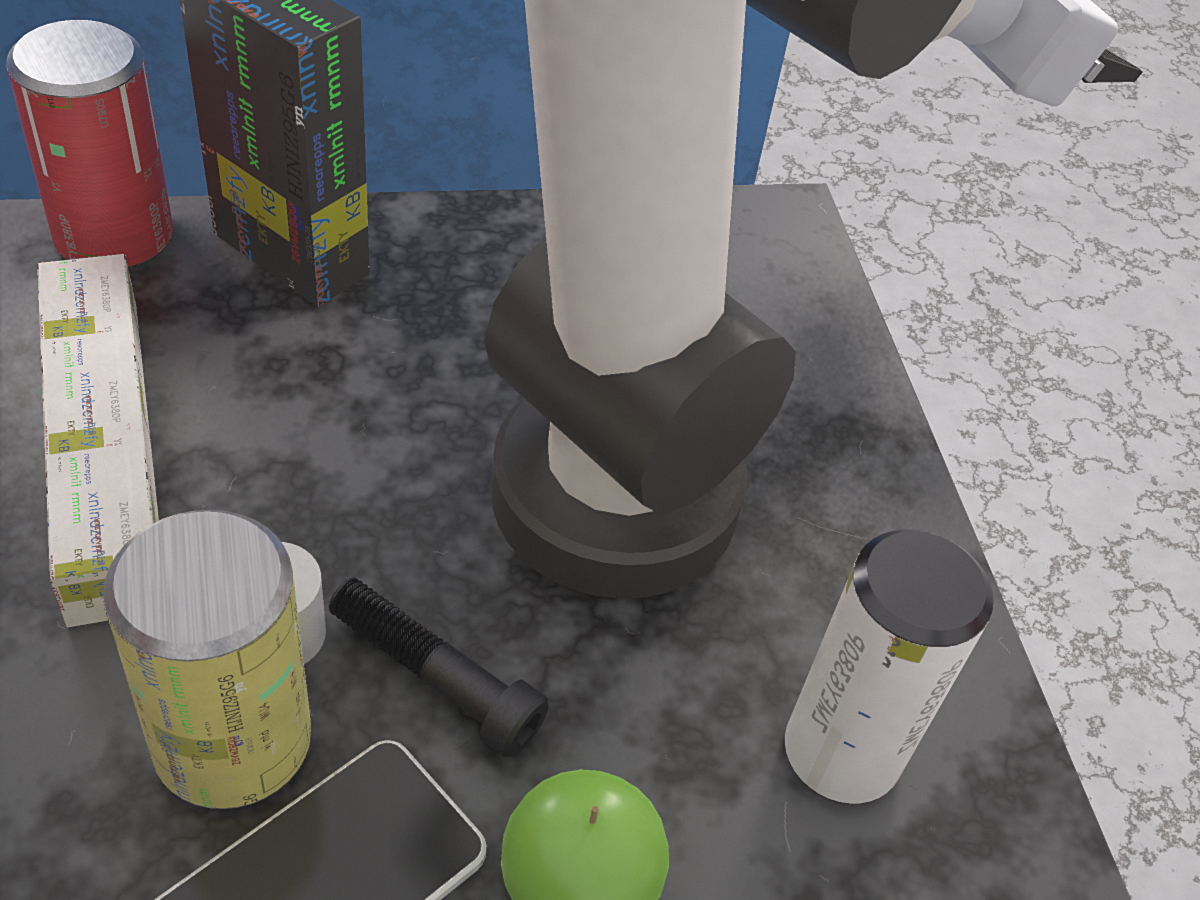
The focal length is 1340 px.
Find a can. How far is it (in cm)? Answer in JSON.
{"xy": [92, 140], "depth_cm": 68.4}
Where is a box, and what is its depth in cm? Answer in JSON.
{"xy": [283, 136], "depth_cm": 67.7}
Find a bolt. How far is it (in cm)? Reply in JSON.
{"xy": [444, 668], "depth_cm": 58.0}
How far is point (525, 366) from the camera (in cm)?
59.0
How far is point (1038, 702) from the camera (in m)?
0.629
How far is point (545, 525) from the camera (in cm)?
62.3
